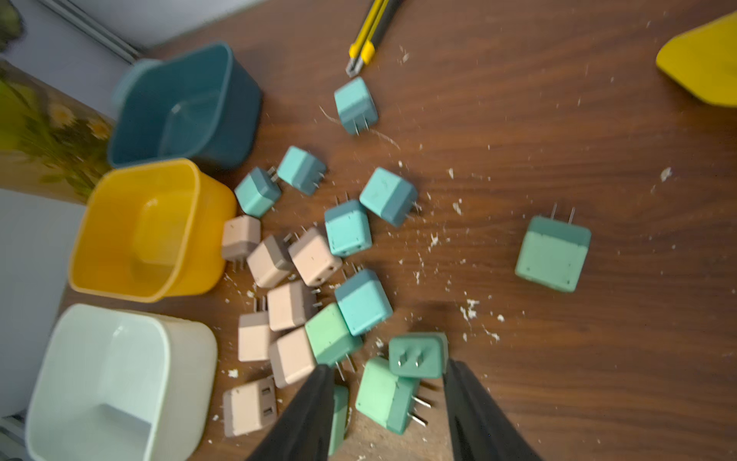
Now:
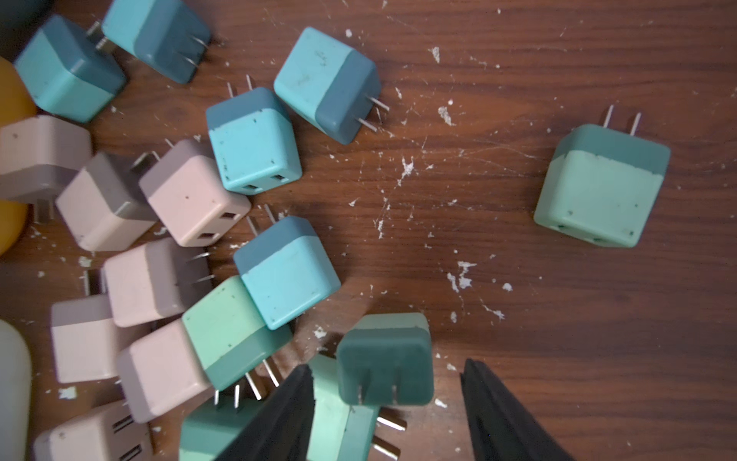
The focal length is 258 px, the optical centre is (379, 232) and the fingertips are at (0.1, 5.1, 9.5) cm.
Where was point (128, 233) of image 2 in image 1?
[278, 277]
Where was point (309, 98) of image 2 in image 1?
[378, 205]
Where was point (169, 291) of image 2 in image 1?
[299, 310]
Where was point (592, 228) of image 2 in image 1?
[542, 278]
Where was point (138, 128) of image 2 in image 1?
[284, 218]
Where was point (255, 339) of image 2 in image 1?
[343, 340]
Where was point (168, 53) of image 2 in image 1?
[306, 183]
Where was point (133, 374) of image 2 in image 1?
[277, 357]
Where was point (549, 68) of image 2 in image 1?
[522, 178]
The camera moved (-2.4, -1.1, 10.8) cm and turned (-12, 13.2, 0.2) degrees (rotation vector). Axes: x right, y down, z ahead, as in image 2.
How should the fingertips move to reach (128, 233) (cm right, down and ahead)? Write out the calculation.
In image 1: (278, 277)
Lens distortion: small
Without the rotation = (278, 277) rotated by (12, -13.2, -0.2) degrees = (203, 225)
Shift in x = 203 - 128 = 75 px
Pixels from centre = 203 - 379 = -176 px
Depth = (focal length · move right - pixels from centre · move ahead) / shift = (258 · (-2.4) - (-176) · 10.8) / 75 = (-619.2 - (-1900.8)) / 75 = 1281.6 / 75 = 17.1 cm
Right of the camera ≈ -16.8 cm
Down from the camera ≈ 0.1 cm
Offset = (right, down, depth) - fingertips = (-16.8, 0.1, 17.1) - (0.1, 5.1, 9.5) = (-16.9, -5.0, 7.6) cm
If I closed now, would that point be between the fingertips? no
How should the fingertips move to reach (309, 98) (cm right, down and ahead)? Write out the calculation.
In image 1: (378, 205)
Lens distortion: small, but non-square pixels can throw off triangulation
Depth ≈ 15.0 cm
Right of the camera ≈ -4.1 cm
Down from the camera ≈ -7.2 cm
Offset = (right, down, depth) - fingertips = (-4.1, -7.2, 15.0) - (0.1, 5.1, 9.5) = (-4.2, -12.3, 5.5) cm
If I closed now, would that point be between the fingertips? no
